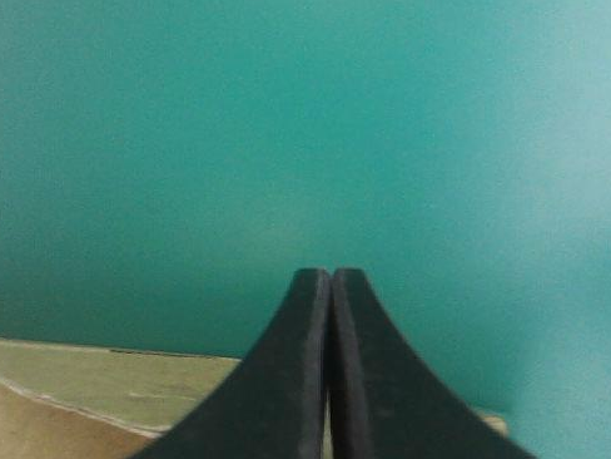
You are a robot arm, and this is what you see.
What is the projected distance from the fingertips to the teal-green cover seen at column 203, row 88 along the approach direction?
0.254 metres
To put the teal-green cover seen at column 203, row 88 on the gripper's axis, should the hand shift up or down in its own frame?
Down
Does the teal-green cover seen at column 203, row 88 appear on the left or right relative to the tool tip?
Left
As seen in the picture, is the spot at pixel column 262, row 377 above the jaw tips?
No
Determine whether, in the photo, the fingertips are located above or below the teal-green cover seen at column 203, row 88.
Below
